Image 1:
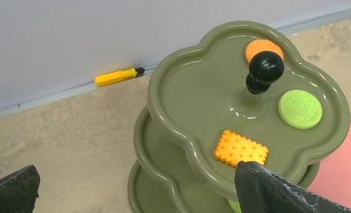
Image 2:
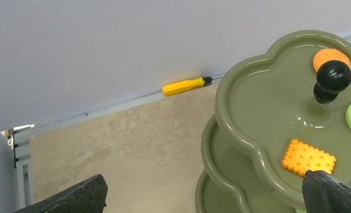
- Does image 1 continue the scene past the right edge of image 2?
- Yes.
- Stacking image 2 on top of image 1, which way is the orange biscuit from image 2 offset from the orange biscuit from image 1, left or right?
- Right.
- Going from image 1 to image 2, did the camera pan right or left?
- Left.
